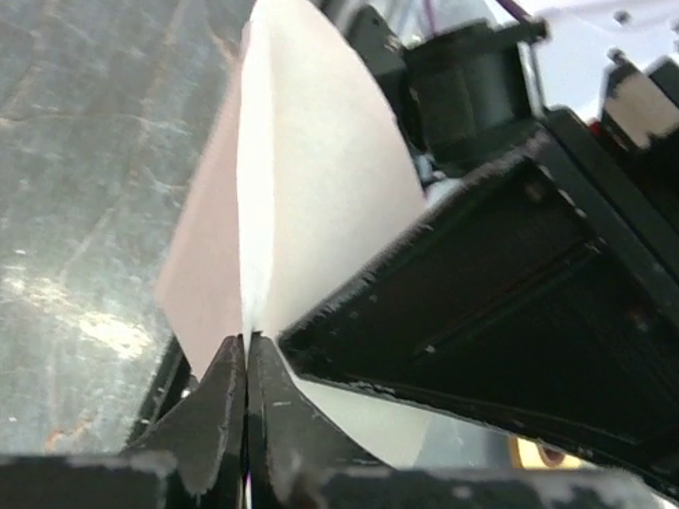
[request] Which is at less depth: point (x=137, y=161) or point (x=672, y=187)?
[reply] Point (x=672, y=187)
[request] what is distance of point (x=431, y=275) to the camera
[reply] Approx. 0.13 m
[request] Estimate how far from the lens point (x=63, y=343) is.
[reply] Approx. 0.28 m
[request] Which is at less depth: point (x=447, y=157) or point (x=545, y=227)?
[reply] Point (x=545, y=227)
[request] Range to point (x=224, y=87)?
[reply] Approx. 0.37 m
[request] I'd like to know the distance between point (x=447, y=157) and point (x=545, y=227).
[reply] Approx. 0.25 m
